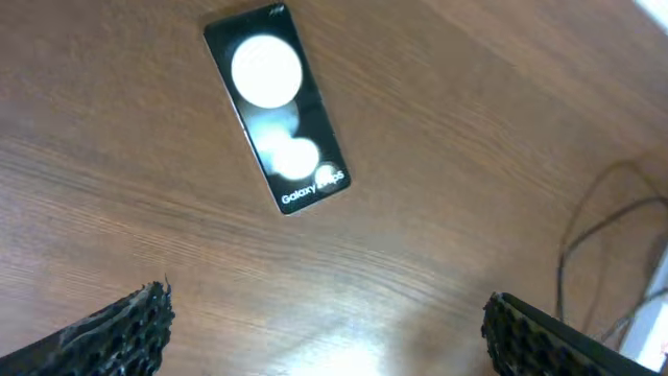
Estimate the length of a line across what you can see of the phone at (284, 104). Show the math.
Physical size ≈ 7.0 cm
Opposite edges: (240, 123), (318, 90)
Size in pixels = sqrt((318 - 240)^2 + (123 - 90)^2) = 85 px
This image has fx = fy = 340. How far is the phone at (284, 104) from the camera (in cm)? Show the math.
Depth = focal length * physical size / size in pixels = 340 * 7.0 / 85 = 28.0 cm
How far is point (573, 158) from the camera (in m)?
0.400
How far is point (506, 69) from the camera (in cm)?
35.2
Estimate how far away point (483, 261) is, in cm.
38.2
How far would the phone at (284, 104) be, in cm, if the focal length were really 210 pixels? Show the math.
Depth = focal length * physical size / size in pixels = 210 * 7.0 / 85 = 17.3 cm
